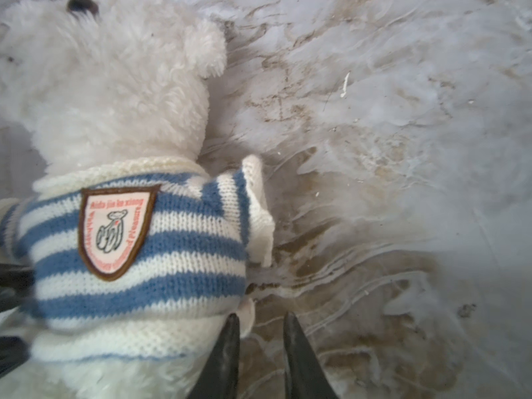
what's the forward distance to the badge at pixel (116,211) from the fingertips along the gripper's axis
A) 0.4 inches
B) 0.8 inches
B) 0.8 inches
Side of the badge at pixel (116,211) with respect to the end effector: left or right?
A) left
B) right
A) left
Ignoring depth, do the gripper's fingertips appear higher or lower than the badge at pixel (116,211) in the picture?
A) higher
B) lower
B) lower
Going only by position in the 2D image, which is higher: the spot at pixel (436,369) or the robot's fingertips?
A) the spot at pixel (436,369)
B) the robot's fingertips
B) the robot's fingertips
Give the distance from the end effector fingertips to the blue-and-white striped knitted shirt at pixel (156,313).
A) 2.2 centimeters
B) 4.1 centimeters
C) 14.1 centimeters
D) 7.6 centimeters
B) 4.1 centimeters
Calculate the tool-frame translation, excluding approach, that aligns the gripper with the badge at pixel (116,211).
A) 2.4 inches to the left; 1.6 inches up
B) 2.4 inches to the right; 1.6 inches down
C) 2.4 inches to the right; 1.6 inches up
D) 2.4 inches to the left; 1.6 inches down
A) 2.4 inches to the left; 1.6 inches up
